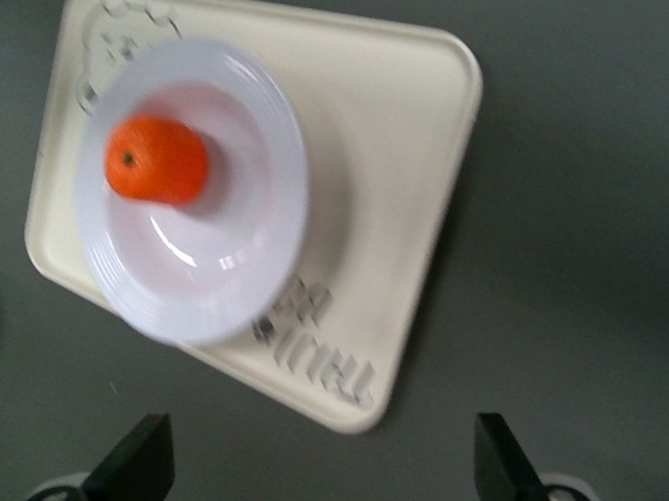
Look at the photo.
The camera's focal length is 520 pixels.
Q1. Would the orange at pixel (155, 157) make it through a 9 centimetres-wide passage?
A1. yep

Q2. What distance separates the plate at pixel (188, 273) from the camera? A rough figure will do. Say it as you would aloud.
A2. forty-two centimetres

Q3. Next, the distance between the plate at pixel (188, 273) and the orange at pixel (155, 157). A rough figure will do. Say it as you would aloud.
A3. eleven centimetres

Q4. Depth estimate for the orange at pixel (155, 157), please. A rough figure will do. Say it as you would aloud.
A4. thirty-six centimetres

